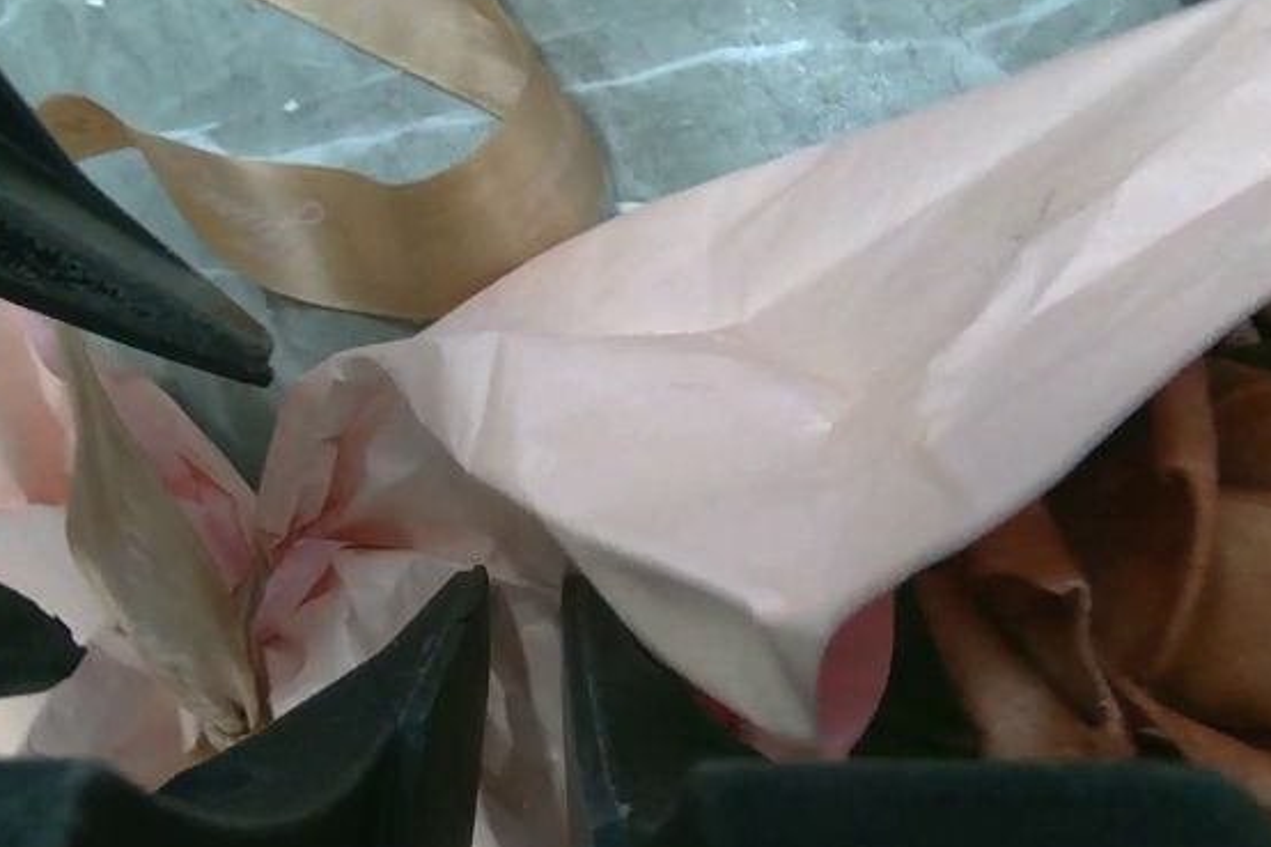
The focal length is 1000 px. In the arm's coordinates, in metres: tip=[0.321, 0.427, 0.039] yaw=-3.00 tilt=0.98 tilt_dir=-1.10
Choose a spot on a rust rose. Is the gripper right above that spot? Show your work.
Rust rose: at (1212, 609)
Going straight down, the gripper lands at: (521, 597)
Error right in the image ~ 0.083 m
Error up in the image ~ 0.006 m
Image right, in the arm's axes = (cos(yaw), sin(yaw)) = (cos(-3.00), sin(-3.00)) = (-0.990, -0.141)
Image up, in the arm's axes = (-sin(yaw), cos(yaw)) = (0.141, -0.990)
Move = error right * image right + error up * image up = 0.083 * (-0.990, -0.141) + 0.006 * (0.141, -0.990) = (-0.081, -0.018) m
Goal = tip + move = (0.321, 0.427) + (-0.081, -0.018) = (0.240, 0.409) m
Length of the move = sqrt((-0.081)**2 + (-0.018)**2) = 0.083 m
Lined up (within 0.02 m)? 0.083 >= 0.02, so no
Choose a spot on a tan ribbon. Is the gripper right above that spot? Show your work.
Tan ribbon: at (388, 249)
Going straight down, the gripper lands at: (521, 597)
Error right in the image ~ -0.030 m
Error up in the image ~ 0.059 m
Image right, in the arm's axes = (cos(yaw), sin(yaw)) = (cos(-3.00), sin(-3.00)) = (-0.990, -0.141)
Image up, in the arm's axes = (-sin(yaw), cos(yaw)) = (0.141, -0.990)
Move = error right * image right + error up * image up = -0.030 * (-0.990, -0.141) + 0.059 * (0.141, -0.990) = (0.038, -0.054) m
Goal = tip + move = (0.321, 0.427) + (0.038, -0.054) = (0.359, 0.373) m
Length of the move = sqrt(0.038**2 + (-0.054)**2) = 0.066 m
Lined up (within 0.02 m)? 0.066 >= 0.02, so no
